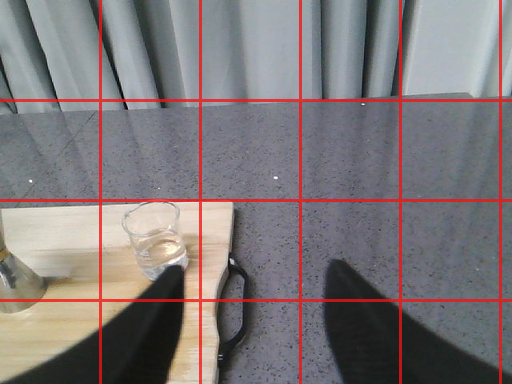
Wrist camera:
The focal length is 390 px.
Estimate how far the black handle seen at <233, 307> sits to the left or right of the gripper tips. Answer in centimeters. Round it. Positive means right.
-2
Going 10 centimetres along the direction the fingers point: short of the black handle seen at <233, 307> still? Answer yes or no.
Yes
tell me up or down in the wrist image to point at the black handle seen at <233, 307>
down
